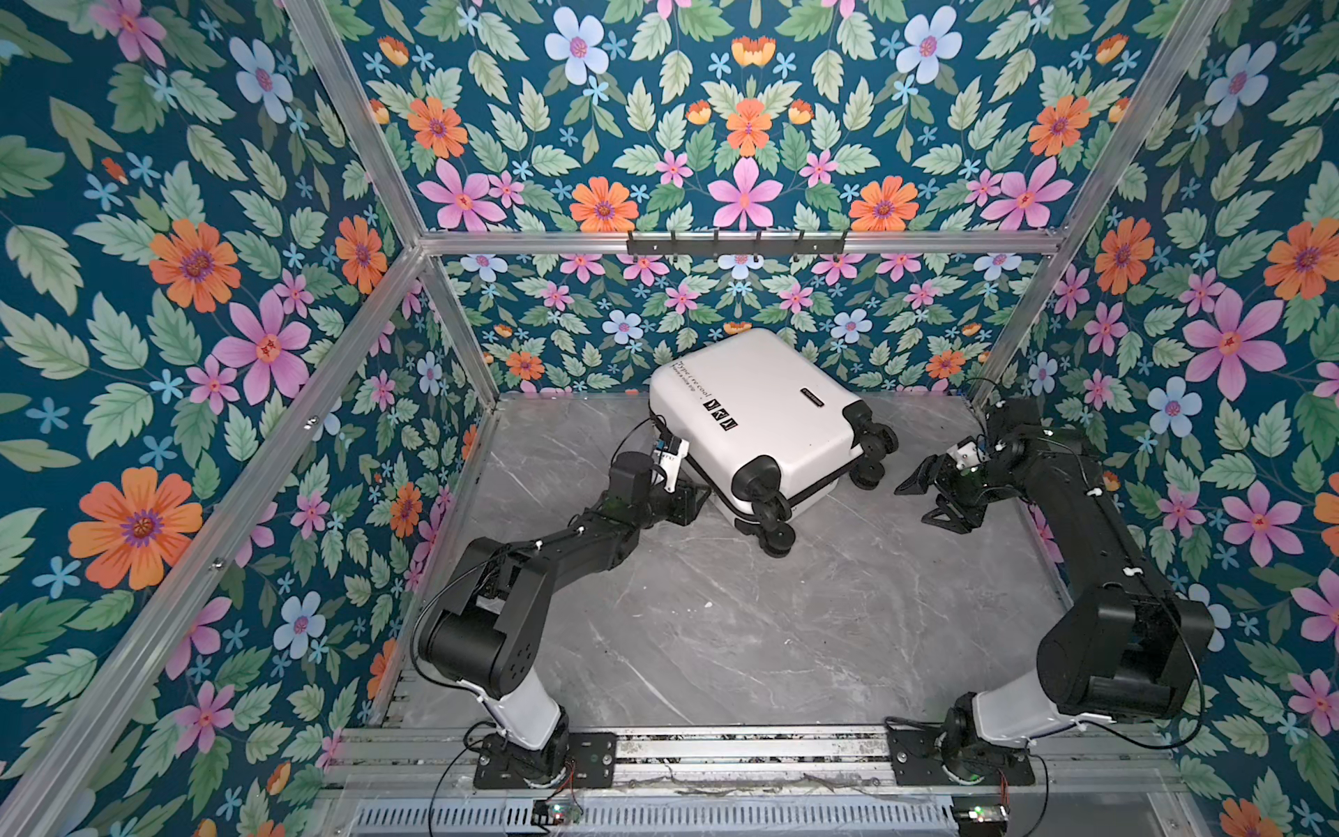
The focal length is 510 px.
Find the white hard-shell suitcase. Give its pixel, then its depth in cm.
(757, 418), 90.1 cm
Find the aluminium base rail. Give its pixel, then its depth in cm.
(374, 759), 76.5 cm
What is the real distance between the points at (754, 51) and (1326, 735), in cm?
109.3
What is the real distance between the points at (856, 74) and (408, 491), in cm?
102.3
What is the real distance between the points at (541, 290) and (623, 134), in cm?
35.0
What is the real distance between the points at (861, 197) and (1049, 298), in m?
0.450
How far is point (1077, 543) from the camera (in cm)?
50.4
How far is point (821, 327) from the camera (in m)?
1.119
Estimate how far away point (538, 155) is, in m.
0.840
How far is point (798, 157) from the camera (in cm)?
84.4
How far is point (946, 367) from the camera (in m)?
1.209
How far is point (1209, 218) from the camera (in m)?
0.693
